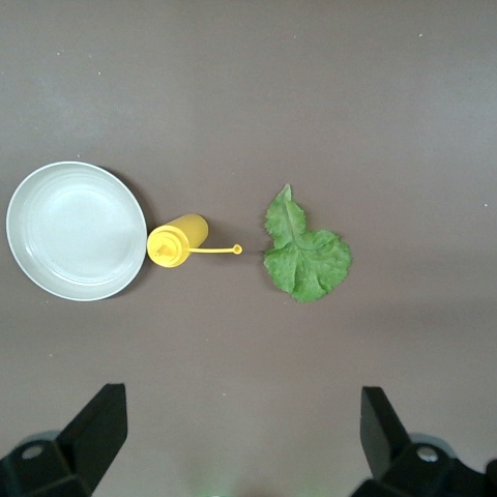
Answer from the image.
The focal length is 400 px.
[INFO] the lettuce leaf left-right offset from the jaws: right: 6.3 centimeters
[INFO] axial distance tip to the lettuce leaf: 41.8 centimeters
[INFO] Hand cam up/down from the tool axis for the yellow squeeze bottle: up
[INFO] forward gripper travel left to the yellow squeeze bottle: 27.9 centimeters
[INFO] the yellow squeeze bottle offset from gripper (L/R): left: 9.0 centimeters
